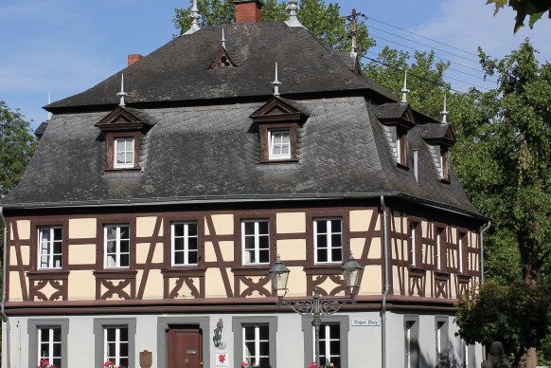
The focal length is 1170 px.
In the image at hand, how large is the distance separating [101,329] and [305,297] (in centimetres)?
534

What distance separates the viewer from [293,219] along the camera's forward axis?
28.7 m

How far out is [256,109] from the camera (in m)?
30.3

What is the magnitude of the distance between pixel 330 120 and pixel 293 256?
372cm

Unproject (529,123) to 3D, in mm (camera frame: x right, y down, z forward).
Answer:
(8335, -1969, 38421)

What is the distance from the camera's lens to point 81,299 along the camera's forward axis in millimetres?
29670

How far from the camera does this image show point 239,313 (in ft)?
94.1

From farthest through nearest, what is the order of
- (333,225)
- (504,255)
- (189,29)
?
(504,255) → (189,29) → (333,225)

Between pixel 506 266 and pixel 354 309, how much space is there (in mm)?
21902

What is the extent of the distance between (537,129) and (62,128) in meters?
15.9

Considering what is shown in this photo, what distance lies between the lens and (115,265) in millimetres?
29894

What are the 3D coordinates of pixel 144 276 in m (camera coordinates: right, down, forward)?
(-3.32, 2.34, 29.43)

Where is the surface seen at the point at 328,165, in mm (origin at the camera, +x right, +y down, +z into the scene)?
(1308, -459, 29063)

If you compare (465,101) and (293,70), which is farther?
(465,101)

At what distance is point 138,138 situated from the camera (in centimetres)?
3060

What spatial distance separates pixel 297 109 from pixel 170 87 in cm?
416

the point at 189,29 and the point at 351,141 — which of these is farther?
the point at 189,29

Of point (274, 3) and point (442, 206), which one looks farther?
point (274, 3)

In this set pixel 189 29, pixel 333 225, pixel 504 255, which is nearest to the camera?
pixel 333 225

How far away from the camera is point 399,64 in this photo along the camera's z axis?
55115 mm

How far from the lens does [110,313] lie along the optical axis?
2941 centimetres

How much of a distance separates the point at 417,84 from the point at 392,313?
2593 cm

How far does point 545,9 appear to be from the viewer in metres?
7.95
